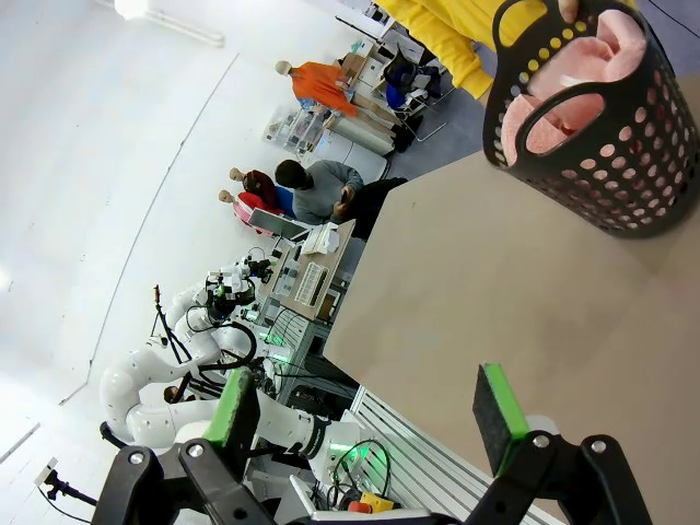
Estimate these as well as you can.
Estimate the camera's range to the basket located at (x=613, y=143).
The estimated depth of the basket located at (x=613, y=143) from the camera is 0.27 metres.
Judging from the image, how far is the basket located at (x=613, y=143) from point (x=92, y=329)?
The Euclidean distance from the basket located at (x=613, y=143) to point (x=92, y=329) measures 4.66 metres.
Given point (x=639, y=356) and point (x=308, y=121), return the one farther from the camera.
Of point (x=639, y=356) and point (x=308, y=121), the one with the larger depth is point (x=308, y=121).
Checking: how far is point (x=534, y=233) from my camera right now?
From where the picture was taken, point (x=534, y=233) is about 0.58 metres away.
Between point (x=639, y=356) and point (x=82, y=272), how far is it?
The 3D distance between point (x=82, y=272) and point (x=639, y=356) comes to 4.61 metres.
I'm trying to tell which is farther from the camera, point (x=82, y=272) or point (x=307, y=246).
Comparing point (x=307, y=246) and point (x=82, y=272), the more distant object is point (x=82, y=272).
What distance separates point (x=85, y=290) from the camera?
The range from the camera to point (x=85, y=290) is 3.64 metres.
Work out how far point (x=92, y=329) is from the camera's viewpoint.
The estimated depth of point (x=92, y=329) from the camera is 3.68 metres.
